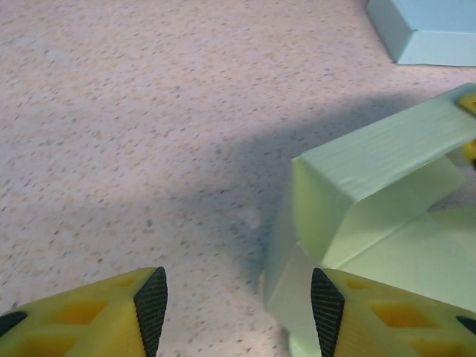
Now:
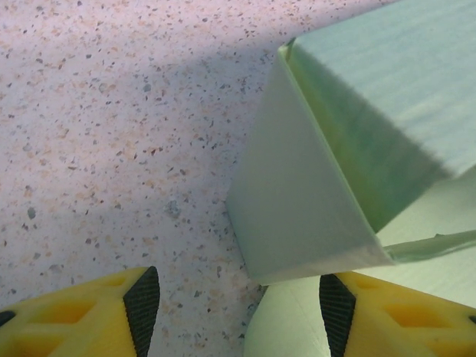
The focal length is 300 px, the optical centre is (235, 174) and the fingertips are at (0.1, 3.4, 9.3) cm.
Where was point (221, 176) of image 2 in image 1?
[264, 210]
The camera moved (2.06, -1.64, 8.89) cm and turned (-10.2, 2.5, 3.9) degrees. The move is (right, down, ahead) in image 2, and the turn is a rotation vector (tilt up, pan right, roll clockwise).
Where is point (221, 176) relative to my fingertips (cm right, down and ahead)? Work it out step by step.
Match in image 1: (264, 210)
Lens distortion: small
With the camera's turn undone = (264, 210) rotated by (10.2, -2.5, -3.9) degrees = (251, 155)
Parallax in x = 251 − 221 = 30 px
Pixels from centre = 251 − 235 = 16 px
Depth = (focal length × move right − pixels from centre × move ahead) / parallax = (300 × 2.06 − 16 × 8.89) / 30 = (618 − 142.24) / 30 = 475.76 / 30 = 15.9 cm
Right of the camera = (x − centre x) × depth / focal length = (221 − 235) × 15.9 / 300 = -0.7 cm
Down from the camera = (y − centre y) × depth / focal length = (176 − 174) × 15.9 / 300 = 0.1 cm
From the fingertips = (right, down, depth) − fingertips = (-0.7, 0.1, 15.9) − (0.1, 3.4, 9.3) = (-0.8, -3.3, 6.6) cm
Between the fingers? no
